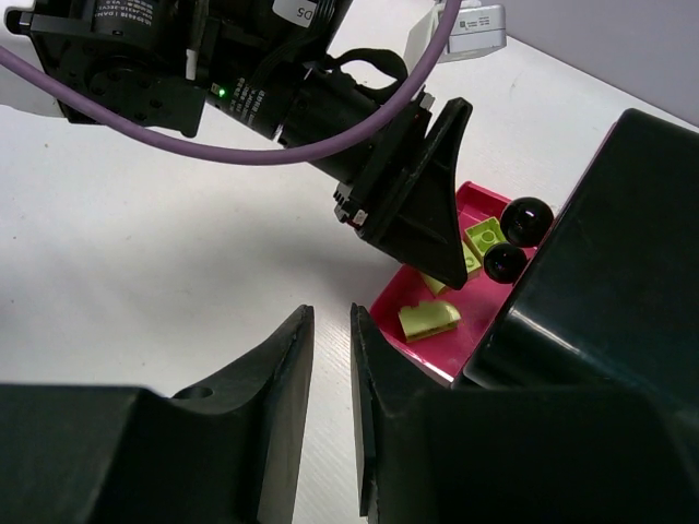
### What's the sideways correction so the jaws line up with the round black knob seen at 528,217? In metres, please. Reply in plain English.
Compared with the fingertips, the round black knob seen at 528,217 sits off to the side by 0.110 metres to the right.

### camera to the round black knob seen at 528,217 distance pls
In metres, please. Reply in plain English.
From the viewpoint of this photo, the round black knob seen at 528,217 is 0.250 metres away.

